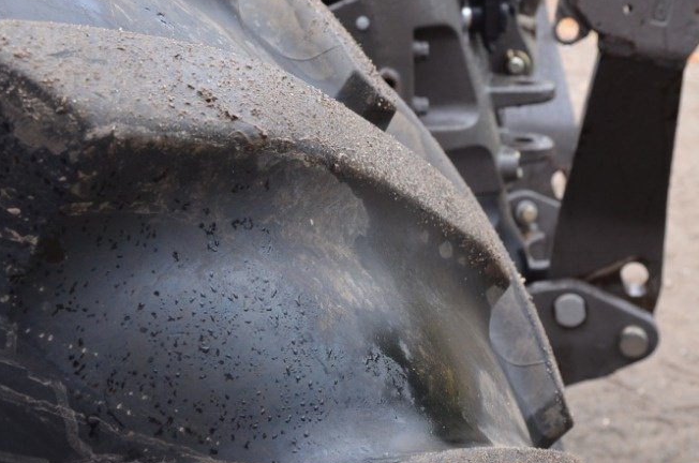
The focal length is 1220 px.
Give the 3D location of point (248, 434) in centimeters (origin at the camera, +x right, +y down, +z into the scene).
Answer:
(-7, 14, 84)

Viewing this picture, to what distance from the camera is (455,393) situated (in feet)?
3.29

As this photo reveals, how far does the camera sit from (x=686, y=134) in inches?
331

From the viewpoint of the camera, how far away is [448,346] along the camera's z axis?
102 cm

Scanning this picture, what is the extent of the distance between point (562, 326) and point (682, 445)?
133cm

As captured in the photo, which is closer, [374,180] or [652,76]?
[374,180]

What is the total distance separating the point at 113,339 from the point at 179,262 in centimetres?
7

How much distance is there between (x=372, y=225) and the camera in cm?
96

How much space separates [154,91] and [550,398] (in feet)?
2.14

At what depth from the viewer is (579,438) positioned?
147 inches

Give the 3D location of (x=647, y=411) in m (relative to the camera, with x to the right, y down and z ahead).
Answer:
(0.96, 0.58, 3.94)

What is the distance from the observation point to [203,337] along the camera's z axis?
0.83 metres

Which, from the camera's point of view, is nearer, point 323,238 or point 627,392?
point 323,238

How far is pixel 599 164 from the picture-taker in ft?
8.19

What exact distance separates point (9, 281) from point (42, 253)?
3 centimetres

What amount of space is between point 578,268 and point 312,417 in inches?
70.8

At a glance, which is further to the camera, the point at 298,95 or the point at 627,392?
the point at 627,392

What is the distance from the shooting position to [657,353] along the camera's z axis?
4.49 m

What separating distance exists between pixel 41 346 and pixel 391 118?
0.54 meters

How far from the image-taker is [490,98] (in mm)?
2848

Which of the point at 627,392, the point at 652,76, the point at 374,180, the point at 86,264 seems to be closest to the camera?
the point at 86,264

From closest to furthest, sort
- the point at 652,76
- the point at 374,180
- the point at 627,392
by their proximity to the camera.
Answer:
the point at 374,180
the point at 652,76
the point at 627,392

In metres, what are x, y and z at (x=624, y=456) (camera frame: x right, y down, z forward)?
(0.82, 0.67, 3.62)
